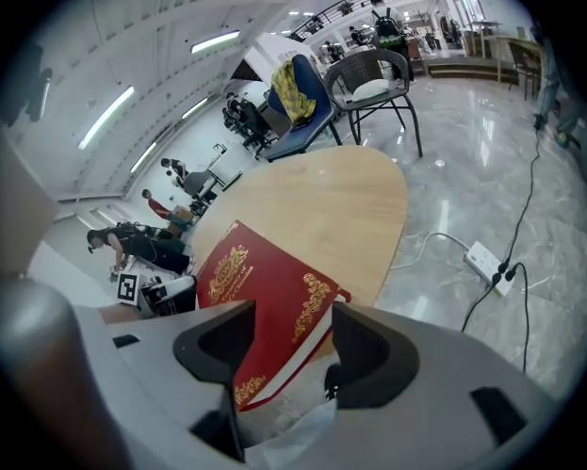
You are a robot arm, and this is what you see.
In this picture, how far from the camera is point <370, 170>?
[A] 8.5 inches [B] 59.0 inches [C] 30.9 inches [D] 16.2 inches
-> A
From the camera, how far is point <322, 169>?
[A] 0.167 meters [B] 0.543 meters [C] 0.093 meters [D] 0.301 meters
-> D
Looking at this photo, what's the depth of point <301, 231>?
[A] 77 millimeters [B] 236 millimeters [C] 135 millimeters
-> B
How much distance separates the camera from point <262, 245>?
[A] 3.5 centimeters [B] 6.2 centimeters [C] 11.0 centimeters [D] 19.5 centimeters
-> D
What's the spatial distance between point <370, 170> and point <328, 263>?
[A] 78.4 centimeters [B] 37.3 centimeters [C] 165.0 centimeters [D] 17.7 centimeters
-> D
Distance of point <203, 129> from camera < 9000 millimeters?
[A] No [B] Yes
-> B
